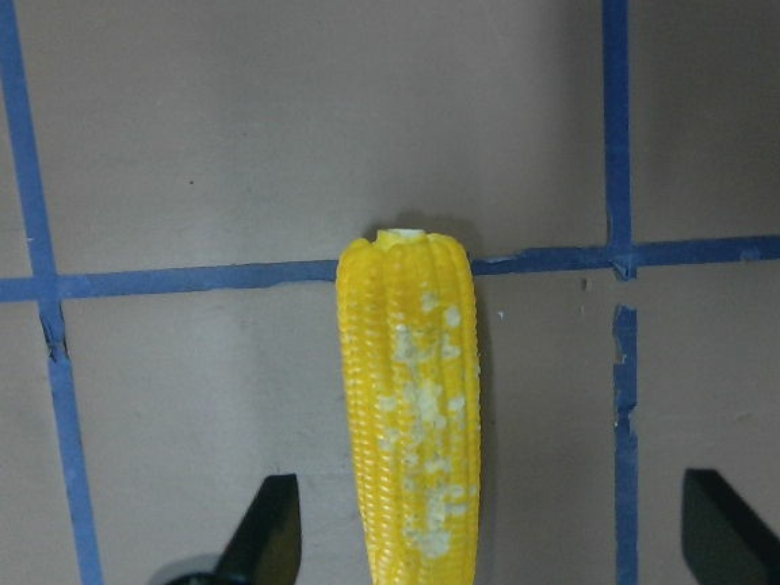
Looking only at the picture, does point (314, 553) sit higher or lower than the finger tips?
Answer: Lower.
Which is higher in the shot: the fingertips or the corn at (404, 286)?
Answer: The corn at (404, 286).
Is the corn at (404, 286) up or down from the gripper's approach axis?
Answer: Up.
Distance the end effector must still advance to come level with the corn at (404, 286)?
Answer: 0.061 m.
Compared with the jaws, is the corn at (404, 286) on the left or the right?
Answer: Left.
